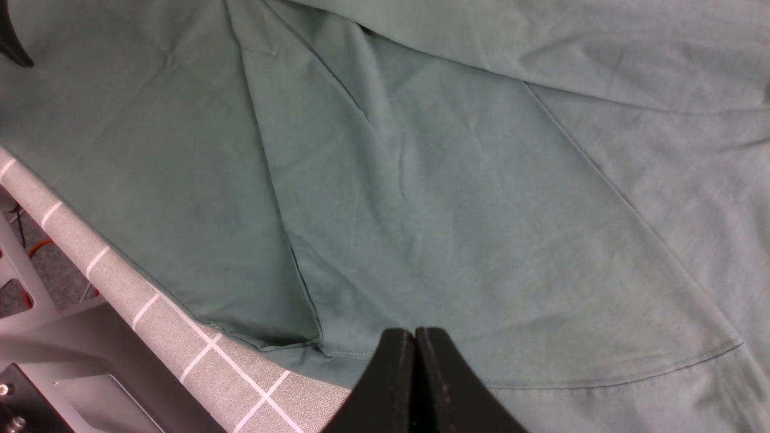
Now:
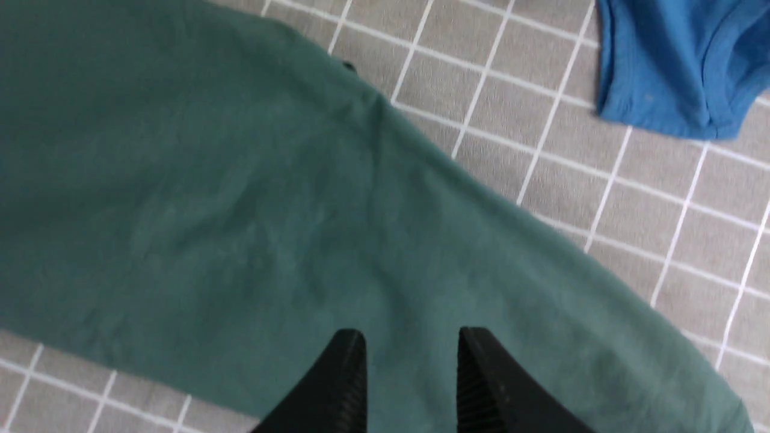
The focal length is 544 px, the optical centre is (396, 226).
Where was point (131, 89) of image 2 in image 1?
out of view
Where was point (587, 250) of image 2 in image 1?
out of view
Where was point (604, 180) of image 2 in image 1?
out of view
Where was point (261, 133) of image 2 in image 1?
out of view
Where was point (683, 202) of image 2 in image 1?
out of view
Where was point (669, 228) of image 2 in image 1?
out of view
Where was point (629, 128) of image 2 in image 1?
out of view
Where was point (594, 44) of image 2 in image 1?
out of view
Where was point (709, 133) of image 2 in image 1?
out of view
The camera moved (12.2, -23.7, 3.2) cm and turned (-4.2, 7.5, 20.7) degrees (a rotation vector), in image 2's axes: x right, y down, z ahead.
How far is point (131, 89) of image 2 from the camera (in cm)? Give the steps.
In image 1: out of view, so can't triangulate
Depth ~ 32.8 cm
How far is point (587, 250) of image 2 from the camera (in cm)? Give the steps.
In image 1: out of view, so can't triangulate
Depth ~ 32.7 cm
